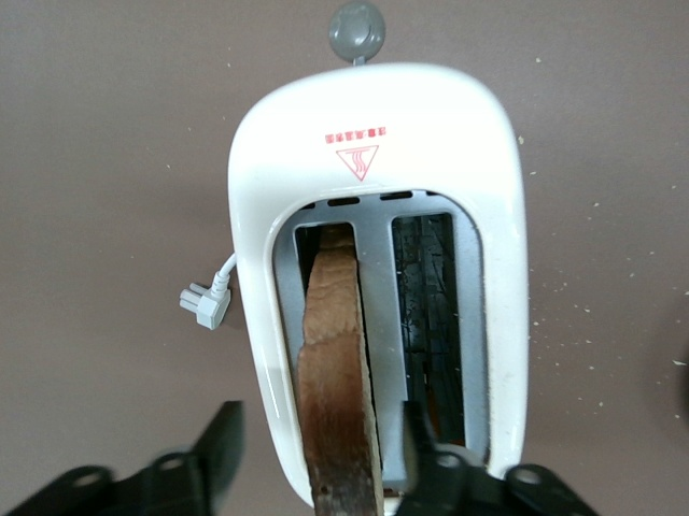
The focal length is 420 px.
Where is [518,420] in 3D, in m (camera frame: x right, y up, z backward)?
(0.078, -0.072, -0.189)

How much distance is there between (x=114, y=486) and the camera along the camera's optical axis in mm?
109

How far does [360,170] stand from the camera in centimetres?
16.5

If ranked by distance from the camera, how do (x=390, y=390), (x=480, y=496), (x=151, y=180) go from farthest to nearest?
1. (x=151, y=180)
2. (x=390, y=390)
3. (x=480, y=496)

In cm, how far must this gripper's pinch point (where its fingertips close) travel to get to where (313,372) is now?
5.3

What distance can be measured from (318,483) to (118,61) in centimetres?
34.6

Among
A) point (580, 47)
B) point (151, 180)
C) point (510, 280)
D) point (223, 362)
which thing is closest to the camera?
point (510, 280)

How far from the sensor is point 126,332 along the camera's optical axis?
1.270ft

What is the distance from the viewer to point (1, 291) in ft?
1.281

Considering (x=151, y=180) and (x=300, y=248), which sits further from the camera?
(x=151, y=180)

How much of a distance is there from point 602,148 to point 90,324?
45.9 cm

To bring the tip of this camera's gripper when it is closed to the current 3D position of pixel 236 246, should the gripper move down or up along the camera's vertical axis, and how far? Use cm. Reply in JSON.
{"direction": "up", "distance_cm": 6.9}

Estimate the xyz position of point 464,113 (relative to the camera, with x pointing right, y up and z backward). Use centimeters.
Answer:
(4.4, 5.6, -15.5)

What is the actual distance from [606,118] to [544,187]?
0.063m

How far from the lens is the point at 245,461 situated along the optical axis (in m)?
0.412

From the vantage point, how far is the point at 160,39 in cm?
31.7

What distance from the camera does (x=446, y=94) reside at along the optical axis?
0.507 feet

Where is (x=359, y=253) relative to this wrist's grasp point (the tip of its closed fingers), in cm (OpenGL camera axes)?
(1.5, 6.6, -1.6)

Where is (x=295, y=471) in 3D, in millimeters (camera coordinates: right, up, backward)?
(-26, -104, -206)

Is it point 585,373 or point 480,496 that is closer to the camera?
point 480,496

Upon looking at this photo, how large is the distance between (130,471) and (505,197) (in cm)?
46.2

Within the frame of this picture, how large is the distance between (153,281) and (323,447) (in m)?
0.303

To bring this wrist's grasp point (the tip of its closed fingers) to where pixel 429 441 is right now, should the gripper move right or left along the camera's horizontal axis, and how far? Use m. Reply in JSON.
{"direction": "right", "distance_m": 0.035}

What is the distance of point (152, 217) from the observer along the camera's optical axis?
0.355m

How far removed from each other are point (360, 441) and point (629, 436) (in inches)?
14.09

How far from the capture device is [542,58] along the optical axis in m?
0.293

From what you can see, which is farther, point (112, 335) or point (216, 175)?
point (112, 335)
